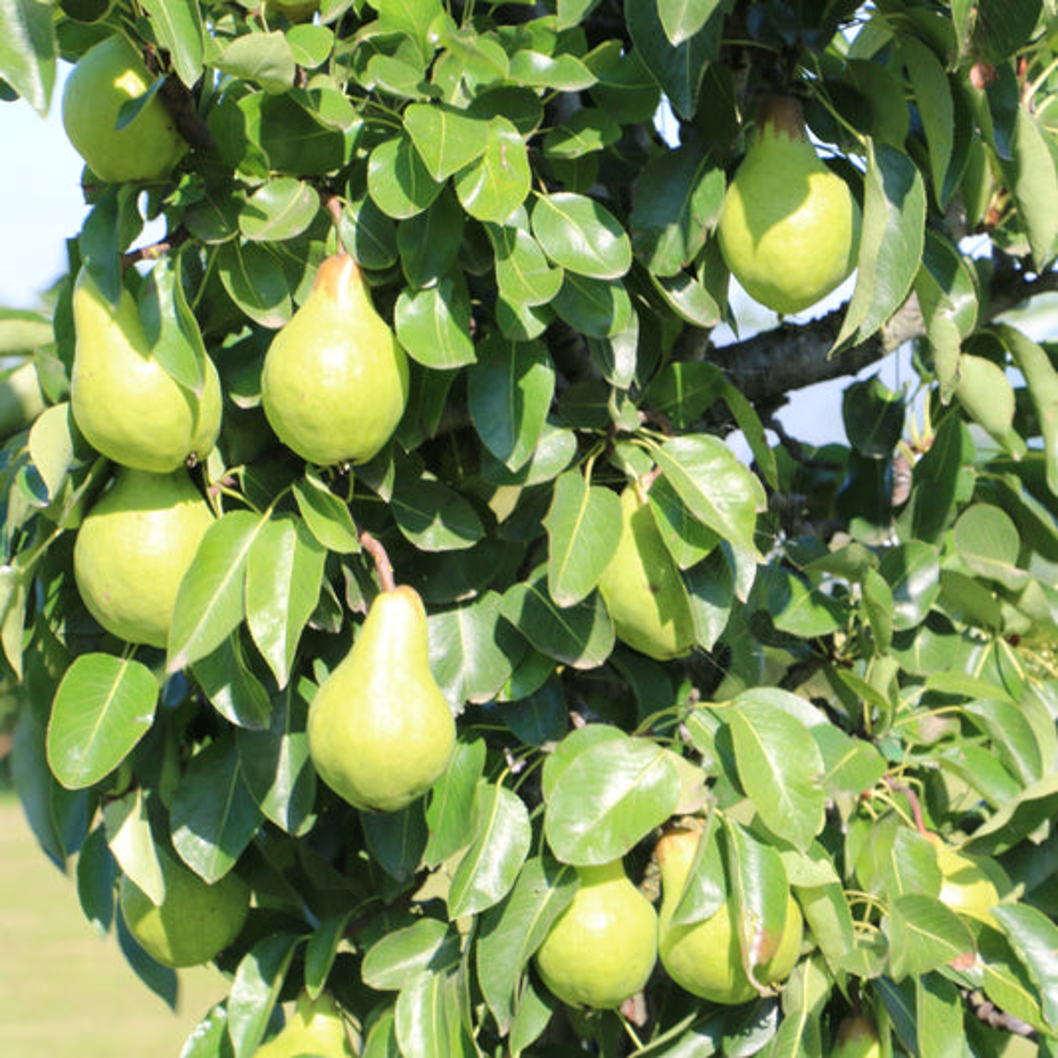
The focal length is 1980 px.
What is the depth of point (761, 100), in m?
0.93
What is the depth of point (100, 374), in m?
0.85
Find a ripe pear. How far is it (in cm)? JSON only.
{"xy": [384, 711], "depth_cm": 84.4}
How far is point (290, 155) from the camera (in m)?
0.87
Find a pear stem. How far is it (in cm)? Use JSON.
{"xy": [380, 560], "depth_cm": 89.8}
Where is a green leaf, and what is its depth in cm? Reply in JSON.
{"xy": [886, 243], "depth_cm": 88.7}
